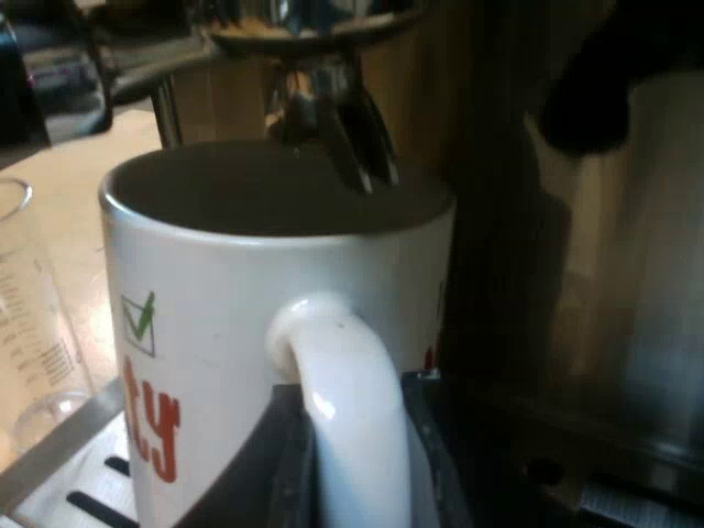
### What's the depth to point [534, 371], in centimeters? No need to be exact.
about 21 centimeters

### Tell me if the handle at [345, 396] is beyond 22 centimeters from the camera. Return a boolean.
false

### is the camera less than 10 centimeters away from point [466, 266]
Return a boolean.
false

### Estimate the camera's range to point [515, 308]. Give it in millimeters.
about 204 millimeters

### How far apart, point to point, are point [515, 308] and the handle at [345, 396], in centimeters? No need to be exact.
about 12 centimeters

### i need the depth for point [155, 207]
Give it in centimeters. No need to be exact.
about 13 centimeters

